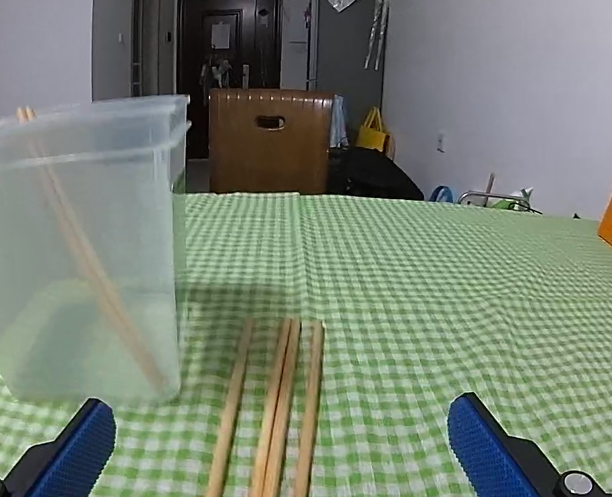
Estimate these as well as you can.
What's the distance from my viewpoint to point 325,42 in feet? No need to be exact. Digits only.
9
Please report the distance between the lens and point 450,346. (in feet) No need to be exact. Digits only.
1
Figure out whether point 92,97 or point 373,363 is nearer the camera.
point 373,363
